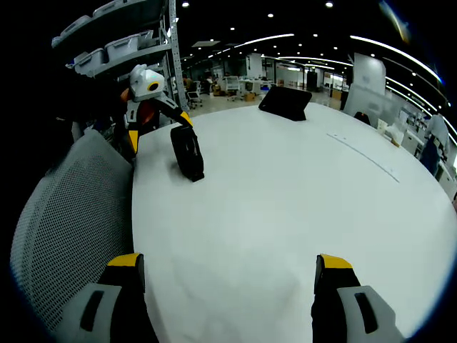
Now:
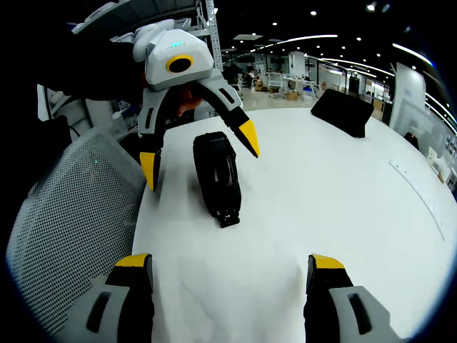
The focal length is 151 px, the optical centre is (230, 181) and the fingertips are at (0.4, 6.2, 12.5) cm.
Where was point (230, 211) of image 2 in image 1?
[198, 171]
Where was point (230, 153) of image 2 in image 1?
[193, 136]
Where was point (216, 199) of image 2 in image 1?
[189, 164]
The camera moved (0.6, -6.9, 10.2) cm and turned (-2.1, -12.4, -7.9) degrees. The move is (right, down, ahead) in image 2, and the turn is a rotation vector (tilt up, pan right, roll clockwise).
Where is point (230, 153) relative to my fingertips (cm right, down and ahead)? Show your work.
Same point in image 1: (193, 136)
Lens distortion: too large to triangulate
Estimated depth ≈ 16.3 cm
Right of the camera = (x - centre x) · depth / focal length = (230 - 230) · 16.3 / 151 = 0.0 cm
Down from the camera = (y - centre y) · depth / focal length = (153 - 181) · 16.3 / 151 = -3.0 cm
From the fingertips = (right, down, depth) - fingertips = (0.0, -3.0, 16.3) - (0.4, 6.2, 12.5) = (-0.4, -9.2, 3.8) cm
If I closed now, would that point be between the fingertips? no
